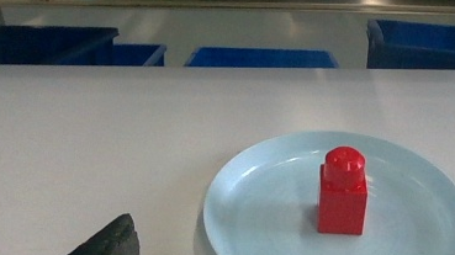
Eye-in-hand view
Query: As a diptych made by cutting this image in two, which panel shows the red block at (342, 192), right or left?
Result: right
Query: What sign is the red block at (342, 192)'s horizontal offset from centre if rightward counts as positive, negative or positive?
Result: positive
